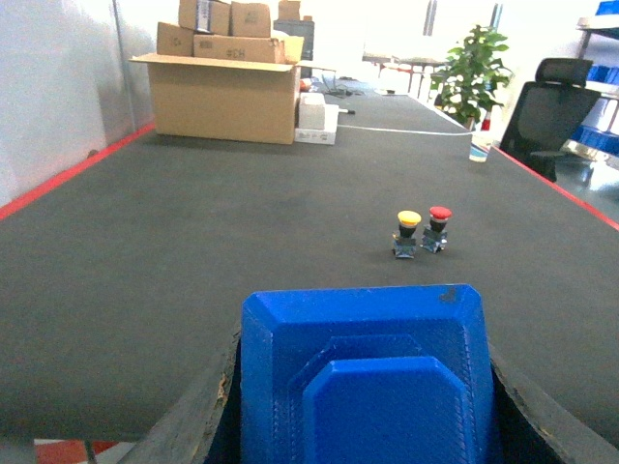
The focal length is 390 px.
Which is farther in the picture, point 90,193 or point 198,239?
point 90,193

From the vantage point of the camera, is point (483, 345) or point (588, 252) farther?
point (588, 252)

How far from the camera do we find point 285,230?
2.517ft

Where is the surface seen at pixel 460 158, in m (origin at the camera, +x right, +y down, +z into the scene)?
(0.479, -0.283, 1.326)

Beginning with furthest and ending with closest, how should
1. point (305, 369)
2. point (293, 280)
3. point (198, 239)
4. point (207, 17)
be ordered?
point (207, 17)
point (198, 239)
point (293, 280)
point (305, 369)

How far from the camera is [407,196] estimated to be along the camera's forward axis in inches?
38.33

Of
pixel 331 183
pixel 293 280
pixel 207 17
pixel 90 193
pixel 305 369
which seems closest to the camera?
pixel 305 369

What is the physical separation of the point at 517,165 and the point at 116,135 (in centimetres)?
129.7

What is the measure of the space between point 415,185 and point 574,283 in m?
0.49

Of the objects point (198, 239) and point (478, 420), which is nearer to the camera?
point (478, 420)

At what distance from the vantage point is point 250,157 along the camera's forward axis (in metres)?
1.17

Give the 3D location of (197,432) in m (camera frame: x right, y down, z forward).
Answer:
(-0.019, 0.030, 0.061)

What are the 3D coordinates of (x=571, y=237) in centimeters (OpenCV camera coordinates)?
(53.9, -0.8, 83.7)

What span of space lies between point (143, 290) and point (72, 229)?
0.863ft

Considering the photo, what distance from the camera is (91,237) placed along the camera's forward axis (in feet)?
2.28

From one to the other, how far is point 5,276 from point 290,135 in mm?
905

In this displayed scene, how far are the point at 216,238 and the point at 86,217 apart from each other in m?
0.27

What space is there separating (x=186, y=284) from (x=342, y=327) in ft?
1.85

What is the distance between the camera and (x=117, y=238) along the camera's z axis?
0.70 m

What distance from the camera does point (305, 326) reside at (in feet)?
0.22

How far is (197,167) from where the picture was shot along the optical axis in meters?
1.06

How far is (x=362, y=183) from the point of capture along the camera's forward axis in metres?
1.04

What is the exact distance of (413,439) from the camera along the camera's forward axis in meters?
0.07
